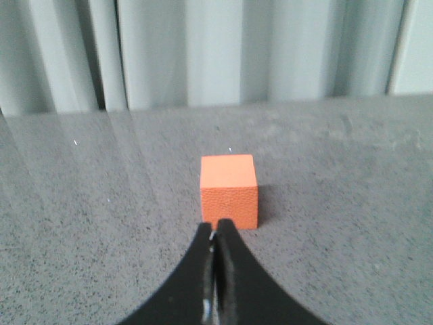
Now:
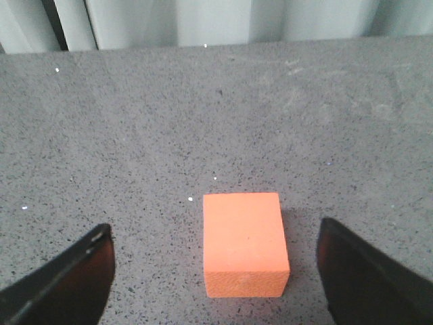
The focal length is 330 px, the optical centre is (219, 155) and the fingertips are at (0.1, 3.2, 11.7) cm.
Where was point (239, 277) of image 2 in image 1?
[224, 196]
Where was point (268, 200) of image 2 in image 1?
[243, 157]
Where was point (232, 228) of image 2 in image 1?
[219, 169]
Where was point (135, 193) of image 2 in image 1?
[152, 180]
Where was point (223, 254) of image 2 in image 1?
[213, 180]
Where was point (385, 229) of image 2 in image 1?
[335, 193]
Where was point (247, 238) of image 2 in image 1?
[229, 174]
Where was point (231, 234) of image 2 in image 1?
[218, 172]
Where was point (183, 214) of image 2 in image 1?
[187, 189]
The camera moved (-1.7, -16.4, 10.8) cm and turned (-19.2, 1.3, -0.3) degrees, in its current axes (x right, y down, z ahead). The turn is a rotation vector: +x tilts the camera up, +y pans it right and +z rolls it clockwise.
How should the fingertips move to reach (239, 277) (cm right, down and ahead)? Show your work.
Match in image 1: (224, 196)
Lens distortion: small
With the camera's turn undone = (224, 196) rotated by (19.2, -1.3, 0.3) degrees = (217, 84)
Parallax in y = 84 - 277 = -193 px
Pixels from centre = 84 - 155 = -71 px
Depth = (focal length · move down - pixels from centre · move ahead) / parallax = (330 · (-16.4) - (-71) · 10.8) / (-193) = (-5412 - (-766.8)) / (-193) = -4645.2 / (-193) = 24.1 cm
Right of the camera = (x - centre x) · depth / focal length = (239 - 219) · 24.1 / 330 = 1.5 cm
Down from the camera = (y - centre y) · depth / focal length = (277 - 155) · 24.1 / 330 = 8.9 cm
Offset = (right, down, depth) - fingertips = (1.5, 8.9, 24.1) - (0.1, 3.2, 11.7) = (1.4, 5.7, 12.4) cm
Would the fingertips close on that exact spot? no
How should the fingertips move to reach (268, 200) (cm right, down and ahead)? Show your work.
Match in image 1: (243, 157)
Lens distortion: small
With the camera's turn undone = (243, 157) rotated by (19.2, -1.3, 0.3) degrees = (237, 43)
Parallax in y = 43 - 200 = -157 px
Pixels from centre = 43 - 155 = -112 px
Depth = (focal length · move down - pixels from centre · move ahead) / parallax = (330 · (-16.4) - (-112) · 10.8) / (-157) = (-5412 - (-1209.6)) / (-157) = -4202.4 / (-157) = 26.8 cm
Right of the camera = (x - centre x) · depth / focal length = (268 - 219) · 26.8 / 330 = 4.0 cm
Down from the camera = (y - centre y) · depth / focal length = (200 - 155) · 26.8 / 330 = 3.7 cm
Offset = (right, down, depth) - fingertips = (4.0, 3.7, 26.8) - (0.1, 3.2, 11.7) = (3.9, 0.5, 15.1) cm
Would the fingertips close on that exact spot? no
